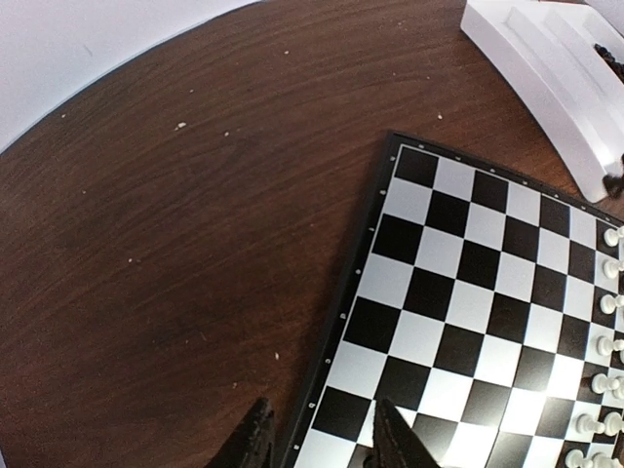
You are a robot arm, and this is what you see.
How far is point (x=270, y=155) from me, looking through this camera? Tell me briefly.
I'd estimate 27.6 cm.
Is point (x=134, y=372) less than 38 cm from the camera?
yep
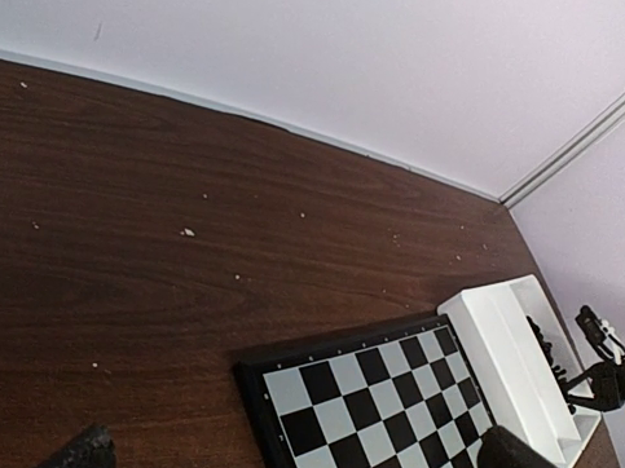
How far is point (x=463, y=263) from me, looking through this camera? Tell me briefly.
I'd estimate 61.9 cm.
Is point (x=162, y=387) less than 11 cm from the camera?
nope
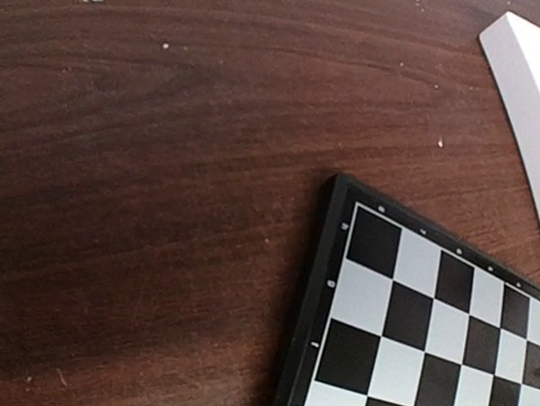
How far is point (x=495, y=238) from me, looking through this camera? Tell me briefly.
I'd estimate 29.3 cm.
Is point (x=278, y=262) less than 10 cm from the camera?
nope
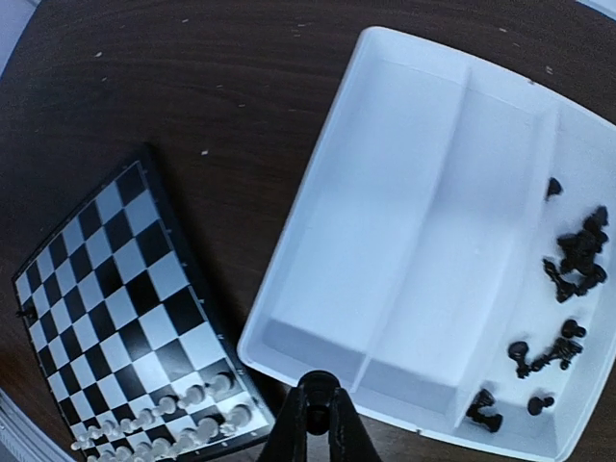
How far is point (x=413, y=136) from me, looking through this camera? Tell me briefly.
I'd estimate 24.2 cm.
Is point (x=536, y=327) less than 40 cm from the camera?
yep
